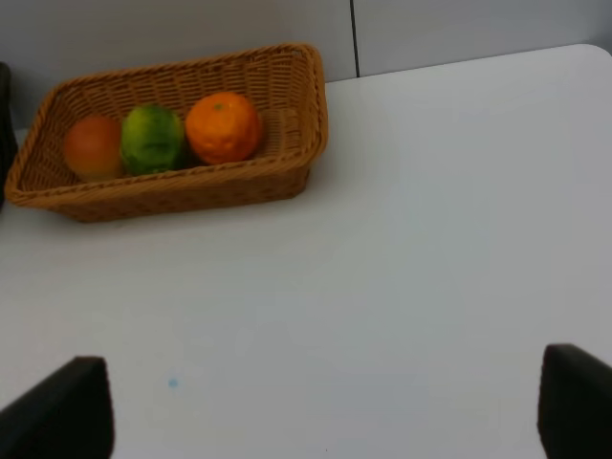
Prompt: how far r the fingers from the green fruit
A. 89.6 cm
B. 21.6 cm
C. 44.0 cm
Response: C. 44.0 cm

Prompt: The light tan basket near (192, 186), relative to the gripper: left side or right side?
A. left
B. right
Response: A. left

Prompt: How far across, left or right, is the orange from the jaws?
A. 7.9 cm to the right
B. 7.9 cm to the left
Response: B. 7.9 cm to the left

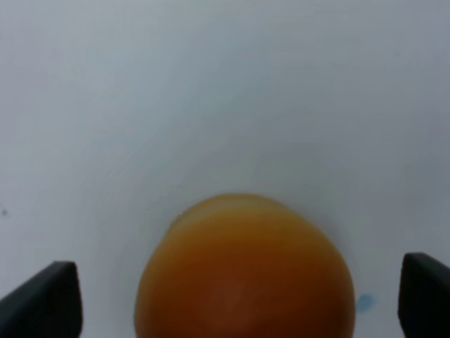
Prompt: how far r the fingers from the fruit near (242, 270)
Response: 0.4 cm

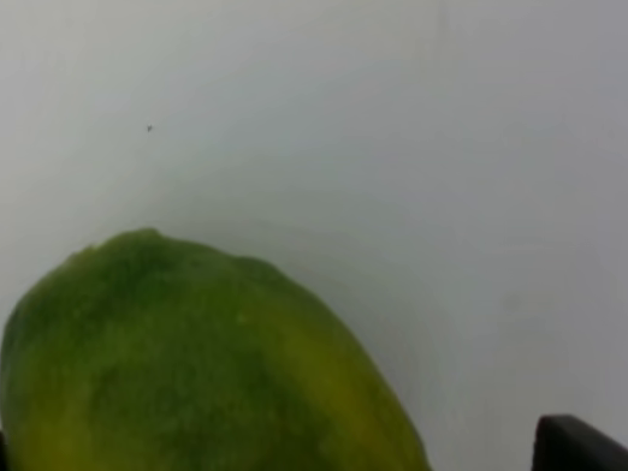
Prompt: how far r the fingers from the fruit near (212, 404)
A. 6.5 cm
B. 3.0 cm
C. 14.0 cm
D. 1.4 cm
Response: B. 3.0 cm

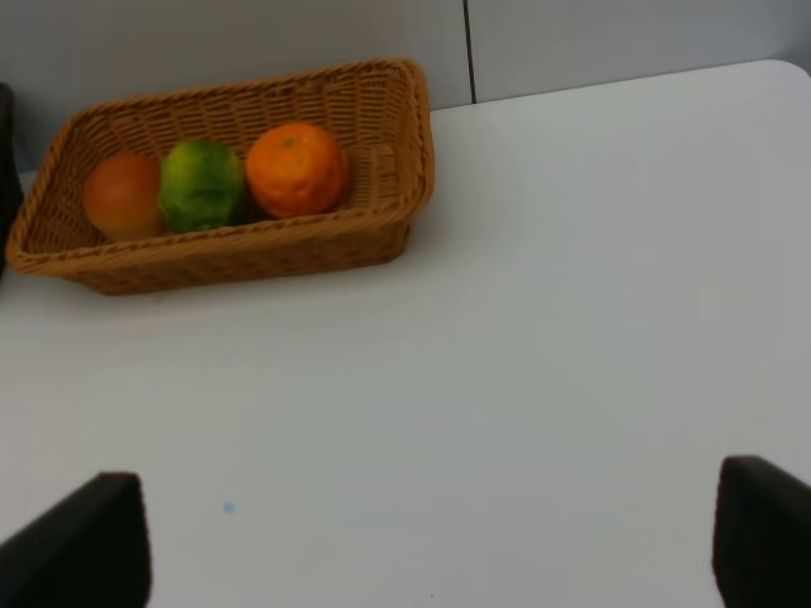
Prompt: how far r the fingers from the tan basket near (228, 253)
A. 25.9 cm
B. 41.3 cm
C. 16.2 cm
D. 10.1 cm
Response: B. 41.3 cm

